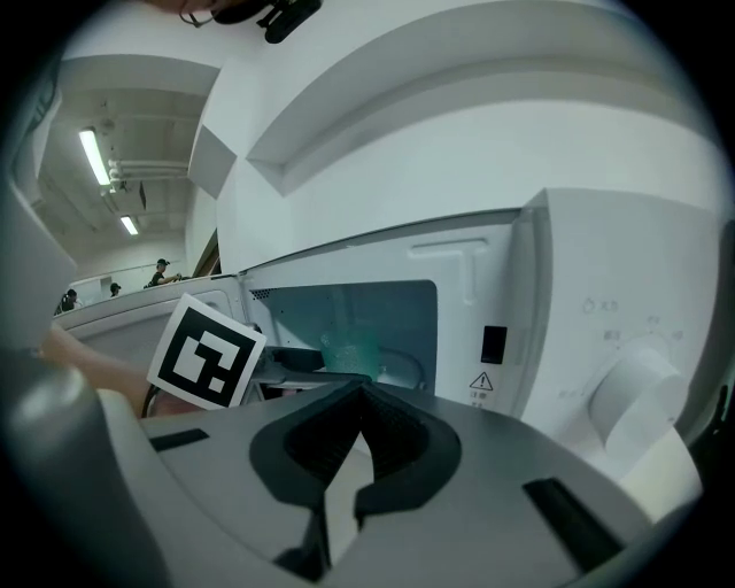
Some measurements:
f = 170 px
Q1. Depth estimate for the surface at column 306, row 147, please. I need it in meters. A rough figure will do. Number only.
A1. 0.50

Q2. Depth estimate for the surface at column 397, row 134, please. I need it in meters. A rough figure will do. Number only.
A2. 0.34

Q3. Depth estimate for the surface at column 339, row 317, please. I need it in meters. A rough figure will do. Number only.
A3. 0.46

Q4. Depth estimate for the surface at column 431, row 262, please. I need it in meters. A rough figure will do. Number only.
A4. 0.09

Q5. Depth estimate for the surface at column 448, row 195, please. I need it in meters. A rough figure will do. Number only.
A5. 0.32

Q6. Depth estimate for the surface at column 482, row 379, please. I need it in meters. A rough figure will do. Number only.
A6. 0.08

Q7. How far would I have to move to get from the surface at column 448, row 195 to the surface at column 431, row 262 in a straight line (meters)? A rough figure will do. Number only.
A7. 0.32

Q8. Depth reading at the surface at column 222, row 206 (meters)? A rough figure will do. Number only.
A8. 0.61

